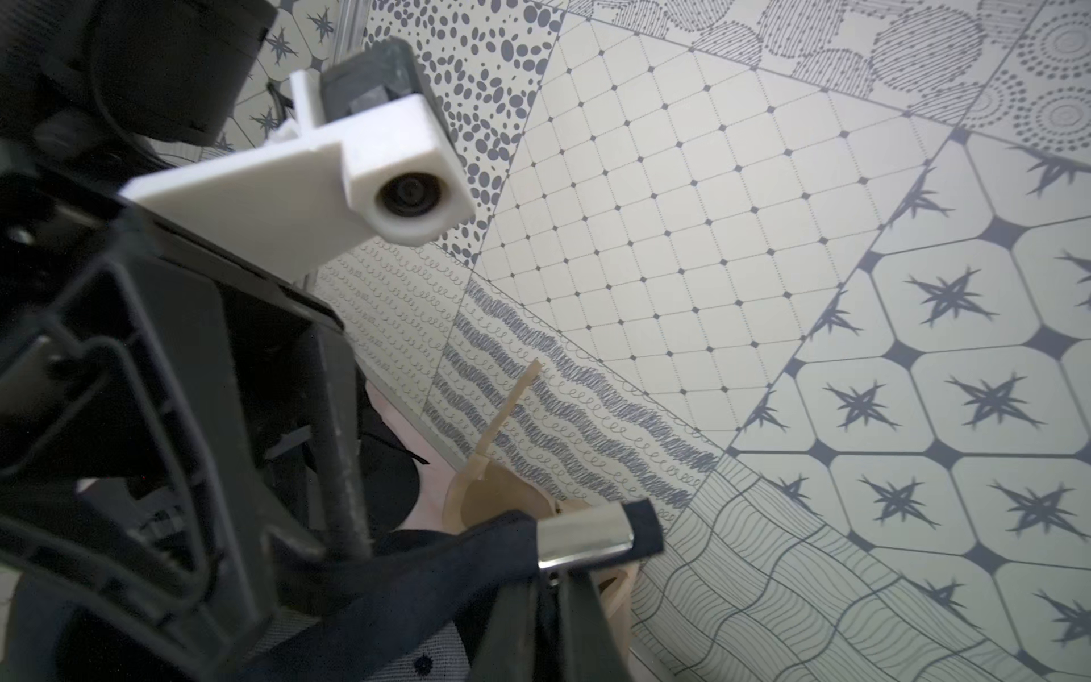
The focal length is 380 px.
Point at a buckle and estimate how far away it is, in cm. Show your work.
Position in the image: (583, 538)
Opposite edges: (537, 549), (631, 525)
Apparent size = sqrt((631 - 537)^2 + (549 - 525)^2) = 97 px
Real size: about 1.9 cm
Distance from the camera = focal length * real size / apparent size = 380 * 1.9 / 97 = 7.4 cm
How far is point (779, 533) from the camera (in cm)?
41.3
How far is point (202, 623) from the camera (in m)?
0.072
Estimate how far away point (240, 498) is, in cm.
7.9
